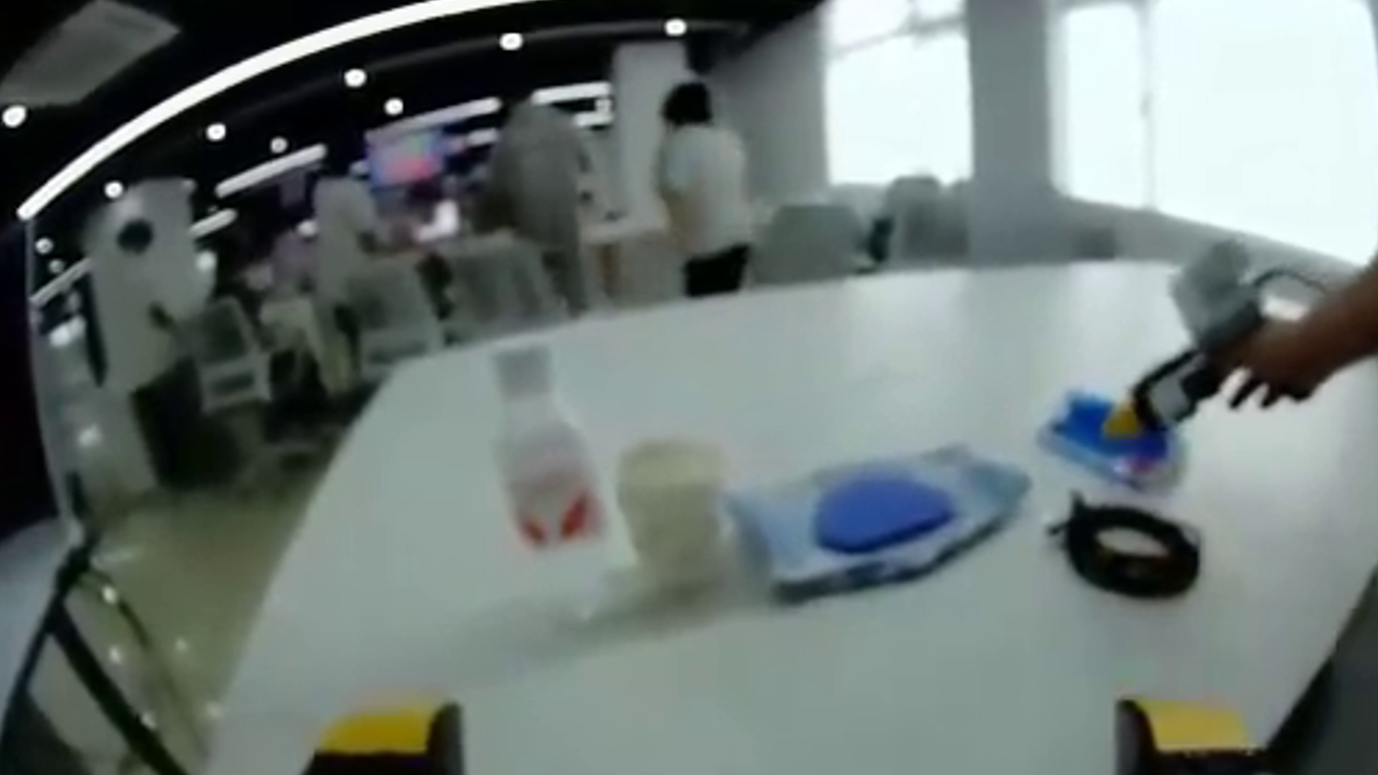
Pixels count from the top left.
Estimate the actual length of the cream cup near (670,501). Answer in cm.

roughly 9.9 centimetres

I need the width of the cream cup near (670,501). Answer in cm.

roughly 6.1 centimetres

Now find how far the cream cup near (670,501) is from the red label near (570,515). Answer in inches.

roughly 2.3 inches

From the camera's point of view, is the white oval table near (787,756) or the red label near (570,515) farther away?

the red label

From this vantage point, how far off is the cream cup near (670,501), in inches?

roughly 13.3 inches

